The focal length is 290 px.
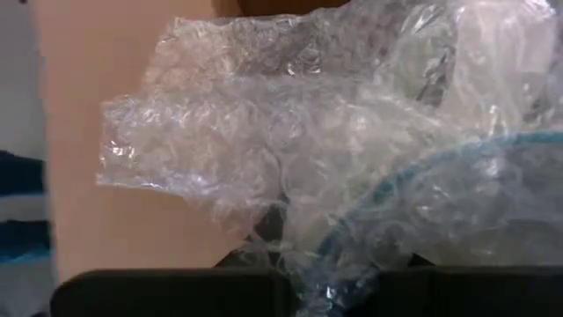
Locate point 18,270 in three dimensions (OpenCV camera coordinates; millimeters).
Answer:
(-1128, 478, 1223)

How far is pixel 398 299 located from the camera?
45 mm

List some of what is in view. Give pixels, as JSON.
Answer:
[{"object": "bubble-wrapped mug", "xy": [369, 158]}]

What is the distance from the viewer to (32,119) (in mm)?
1285

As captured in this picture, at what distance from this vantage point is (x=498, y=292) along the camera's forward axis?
0.115ft

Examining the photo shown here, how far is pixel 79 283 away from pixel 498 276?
5.1 cm

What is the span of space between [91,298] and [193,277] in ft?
0.044

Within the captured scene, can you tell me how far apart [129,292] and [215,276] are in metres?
0.011

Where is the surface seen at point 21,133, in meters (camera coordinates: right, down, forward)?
(-1.159, -0.117, 1.267)

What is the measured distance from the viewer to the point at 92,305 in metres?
0.035

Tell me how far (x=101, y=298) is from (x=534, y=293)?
0.053 m

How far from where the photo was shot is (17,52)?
1.367 meters

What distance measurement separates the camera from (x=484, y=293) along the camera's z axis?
3.5cm

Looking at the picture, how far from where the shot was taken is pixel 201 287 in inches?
1.35

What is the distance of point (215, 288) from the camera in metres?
0.034
